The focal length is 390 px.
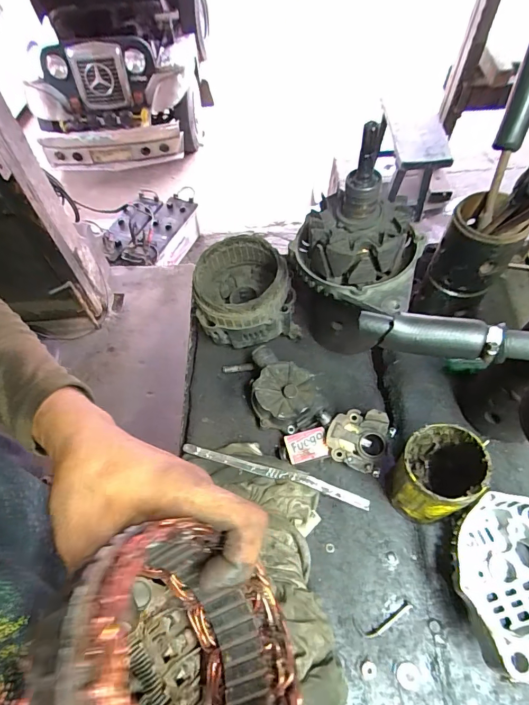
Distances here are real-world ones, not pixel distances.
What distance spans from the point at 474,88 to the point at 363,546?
2465 mm

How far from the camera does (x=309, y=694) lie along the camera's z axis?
337mm

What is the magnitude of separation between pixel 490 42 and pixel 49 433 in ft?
8.734

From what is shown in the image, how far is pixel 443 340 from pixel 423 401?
0.255 m

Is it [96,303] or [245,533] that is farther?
[96,303]

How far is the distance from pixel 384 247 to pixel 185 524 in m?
0.339

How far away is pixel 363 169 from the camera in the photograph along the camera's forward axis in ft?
1.268

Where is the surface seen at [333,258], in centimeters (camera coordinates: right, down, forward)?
(7.1, -9.9, 43.0)

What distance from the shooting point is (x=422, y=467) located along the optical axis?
1.504 ft

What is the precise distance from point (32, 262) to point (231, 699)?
157.0cm

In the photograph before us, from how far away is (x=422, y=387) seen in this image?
543 millimetres

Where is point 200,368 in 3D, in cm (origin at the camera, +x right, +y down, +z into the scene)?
(-9.8, 2.6, 58.2)

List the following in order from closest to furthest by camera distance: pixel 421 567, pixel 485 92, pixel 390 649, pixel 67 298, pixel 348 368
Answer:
pixel 390 649
pixel 421 567
pixel 348 368
pixel 67 298
pixel 485 92

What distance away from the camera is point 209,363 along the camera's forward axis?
0.587m

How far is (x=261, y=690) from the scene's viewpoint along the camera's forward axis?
7.07 inches

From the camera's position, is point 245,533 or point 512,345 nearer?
point 245,533

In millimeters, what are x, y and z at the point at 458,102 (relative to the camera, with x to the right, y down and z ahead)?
(1007, -1309, 2226)

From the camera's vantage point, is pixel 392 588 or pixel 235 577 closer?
pixel 235 577

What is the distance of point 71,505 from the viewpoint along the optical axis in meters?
0.201

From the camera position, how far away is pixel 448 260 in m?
0.503

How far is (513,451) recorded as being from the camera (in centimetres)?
48.6

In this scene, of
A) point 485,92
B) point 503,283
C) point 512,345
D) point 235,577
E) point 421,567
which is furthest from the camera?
point 485,92

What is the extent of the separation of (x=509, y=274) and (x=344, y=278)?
33.1 cm
